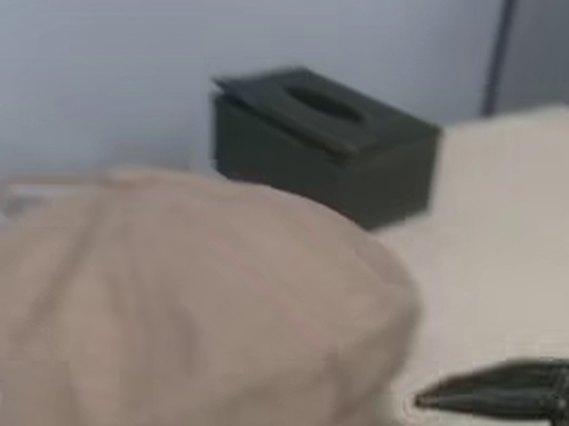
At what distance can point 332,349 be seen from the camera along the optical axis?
27.9cm

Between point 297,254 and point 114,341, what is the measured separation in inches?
3.02

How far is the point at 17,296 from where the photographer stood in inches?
11.03

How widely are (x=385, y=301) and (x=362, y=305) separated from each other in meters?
0.011

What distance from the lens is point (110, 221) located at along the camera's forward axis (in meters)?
0.310

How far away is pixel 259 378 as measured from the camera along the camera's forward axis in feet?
0.869

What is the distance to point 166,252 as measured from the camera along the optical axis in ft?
0.965

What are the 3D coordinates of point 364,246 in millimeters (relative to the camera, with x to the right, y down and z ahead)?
(30, 14, 326)

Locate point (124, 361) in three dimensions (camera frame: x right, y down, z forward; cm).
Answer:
(-5.2, 4.8, 26.3)

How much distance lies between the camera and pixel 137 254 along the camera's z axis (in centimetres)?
29.2

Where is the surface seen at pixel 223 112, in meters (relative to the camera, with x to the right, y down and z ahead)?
(-0.058, -0.092, 0.794)

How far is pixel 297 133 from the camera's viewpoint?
0.730 meters

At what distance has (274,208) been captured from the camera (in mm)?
330

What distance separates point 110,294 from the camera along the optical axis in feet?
0.915
